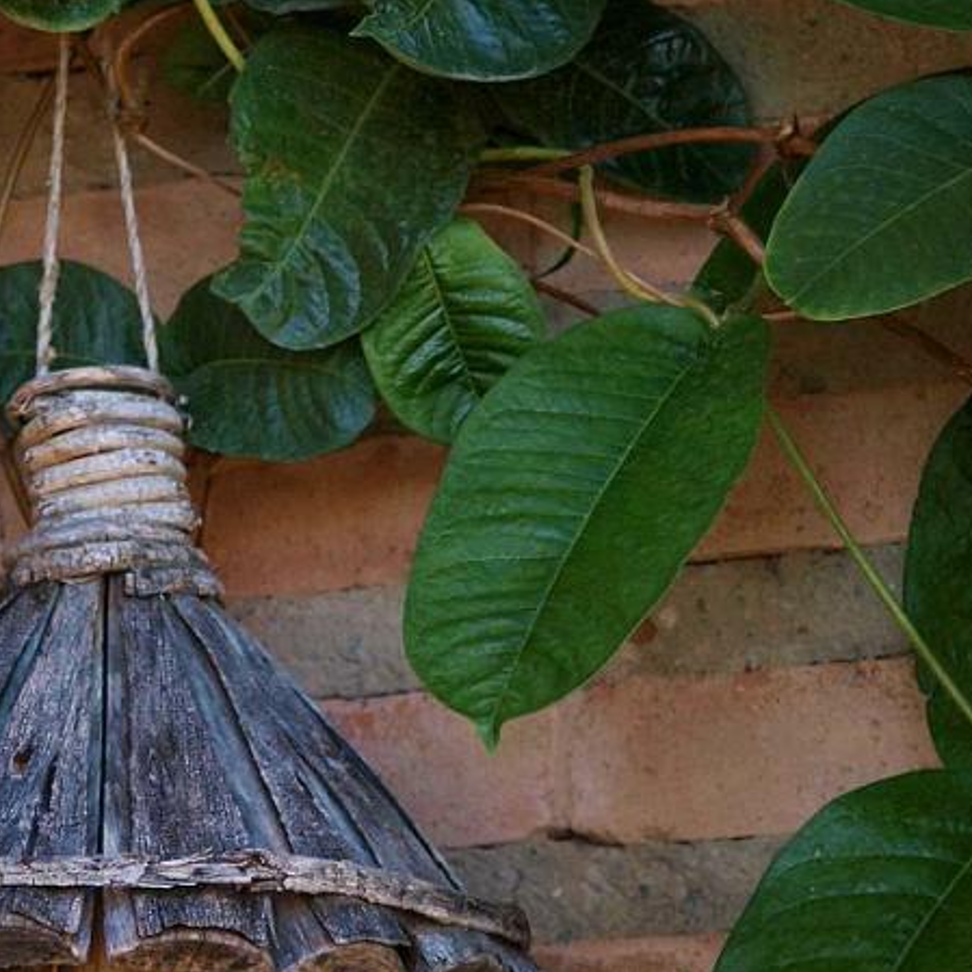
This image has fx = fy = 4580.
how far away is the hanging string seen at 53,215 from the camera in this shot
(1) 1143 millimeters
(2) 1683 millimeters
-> (1) 1143 millimeters
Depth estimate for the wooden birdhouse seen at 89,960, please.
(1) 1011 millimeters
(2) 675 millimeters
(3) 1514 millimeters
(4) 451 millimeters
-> (1) 1011 millimeters
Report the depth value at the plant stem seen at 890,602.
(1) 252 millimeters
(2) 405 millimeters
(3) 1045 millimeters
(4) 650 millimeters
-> (3) 1045 millimeters
